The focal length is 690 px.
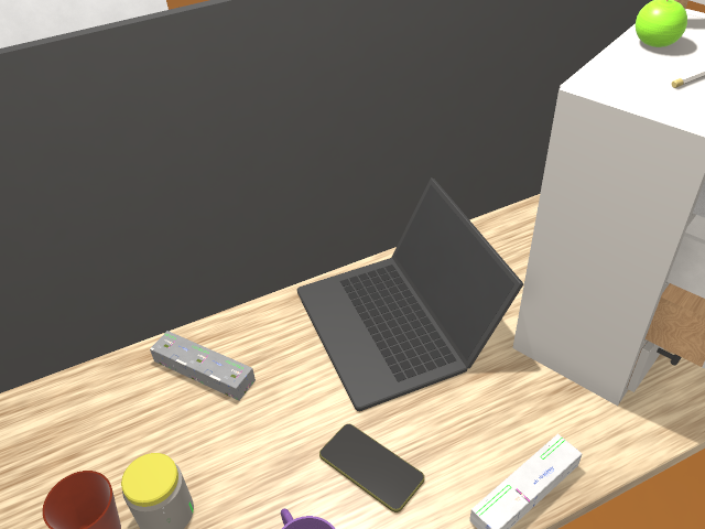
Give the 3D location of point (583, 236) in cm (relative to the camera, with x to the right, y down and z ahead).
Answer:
(32.4, -3.9, 97.1)

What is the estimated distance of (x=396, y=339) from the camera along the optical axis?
1.223 m

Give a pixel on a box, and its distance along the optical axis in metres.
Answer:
[527, 486], 0.984 metres

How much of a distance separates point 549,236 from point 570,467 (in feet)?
1.119

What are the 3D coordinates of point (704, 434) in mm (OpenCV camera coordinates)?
(546, 264, 1072)

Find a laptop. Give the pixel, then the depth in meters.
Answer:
(413, 306), 1.277 meters

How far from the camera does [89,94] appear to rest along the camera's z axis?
1152 mm

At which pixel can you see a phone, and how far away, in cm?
(372, 467), 104.7 cm

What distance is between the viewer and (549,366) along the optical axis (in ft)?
3.856

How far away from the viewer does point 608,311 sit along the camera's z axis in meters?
1.017

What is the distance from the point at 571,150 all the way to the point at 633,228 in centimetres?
13.2

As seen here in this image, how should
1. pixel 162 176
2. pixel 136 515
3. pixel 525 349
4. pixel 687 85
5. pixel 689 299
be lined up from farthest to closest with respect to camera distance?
pixel 162 176 → pixel 525 349 → pixel 689 299 → pixel 136 515 → pixel 687 85

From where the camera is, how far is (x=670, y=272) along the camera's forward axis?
942 millimetres

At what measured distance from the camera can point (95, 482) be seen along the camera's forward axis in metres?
0.975

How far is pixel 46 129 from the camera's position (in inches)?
45.52

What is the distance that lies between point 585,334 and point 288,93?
0.697 meters

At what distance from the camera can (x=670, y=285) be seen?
1111 mm

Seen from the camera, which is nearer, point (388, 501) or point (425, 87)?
point (388, 501)

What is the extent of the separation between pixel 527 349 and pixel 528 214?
389 millimetres

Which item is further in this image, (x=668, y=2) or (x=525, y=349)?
(x=525, y=349)
